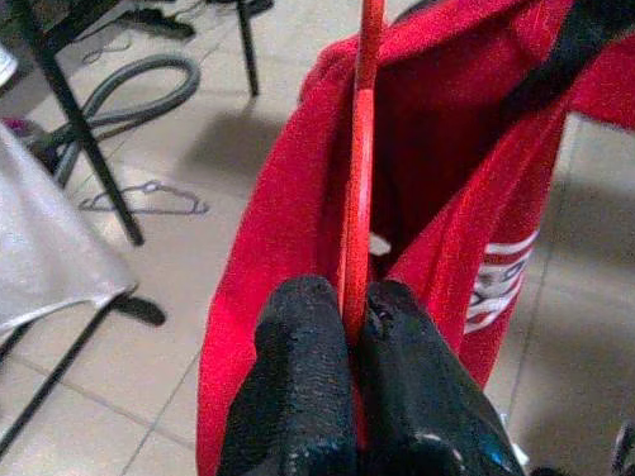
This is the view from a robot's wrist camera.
dist the surface at 15,447 to the surface at 622,436: 92 cm
dist the surface at 169,346 to the surface at 373,344: 94 cm
dist the surface at 113,372 to the surface at 165,472: 22 cm
the surface at 113,372 vs the surface at 361,134 nearer: the surface at 361,134
camera-to-surface at 15,447 distance: 86 cm
the surface at 165,472 camera distance: 82 cm
